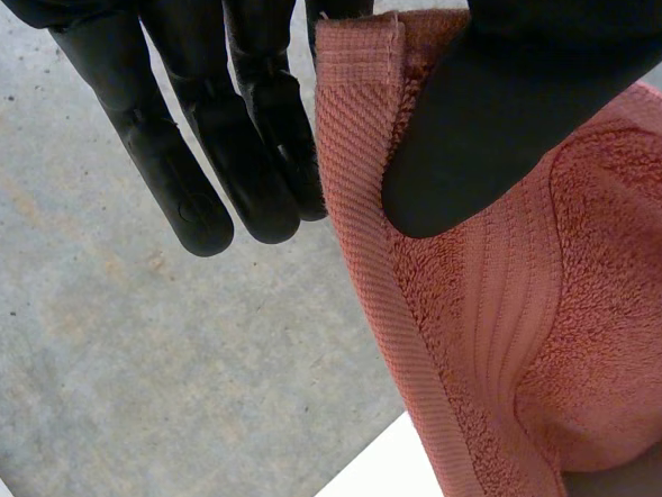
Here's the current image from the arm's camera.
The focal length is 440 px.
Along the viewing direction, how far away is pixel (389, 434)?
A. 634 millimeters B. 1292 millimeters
A.
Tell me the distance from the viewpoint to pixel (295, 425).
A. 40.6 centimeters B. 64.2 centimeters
B.
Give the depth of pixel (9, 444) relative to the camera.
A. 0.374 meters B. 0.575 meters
B.
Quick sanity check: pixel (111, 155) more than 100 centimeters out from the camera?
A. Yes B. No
B.
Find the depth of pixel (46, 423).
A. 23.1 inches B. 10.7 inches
A.
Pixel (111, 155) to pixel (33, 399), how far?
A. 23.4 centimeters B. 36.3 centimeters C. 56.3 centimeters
B.
